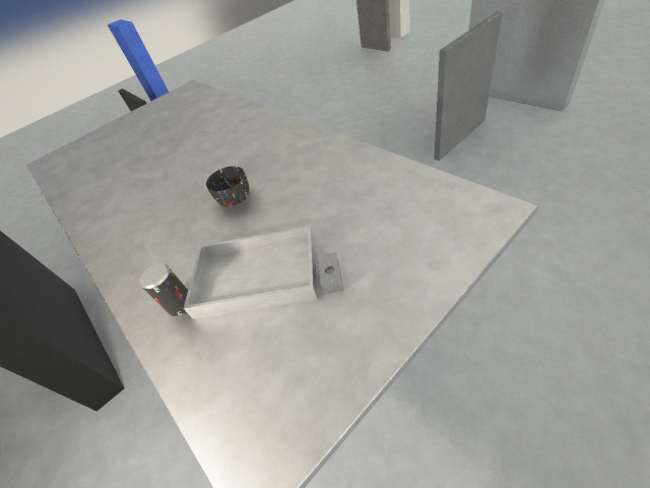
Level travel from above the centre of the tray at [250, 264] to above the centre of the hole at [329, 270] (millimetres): 192
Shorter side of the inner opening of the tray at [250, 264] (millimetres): 174
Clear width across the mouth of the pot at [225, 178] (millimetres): 117
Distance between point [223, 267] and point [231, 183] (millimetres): 353
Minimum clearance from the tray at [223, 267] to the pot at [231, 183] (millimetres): 185
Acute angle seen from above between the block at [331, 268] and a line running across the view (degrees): 84
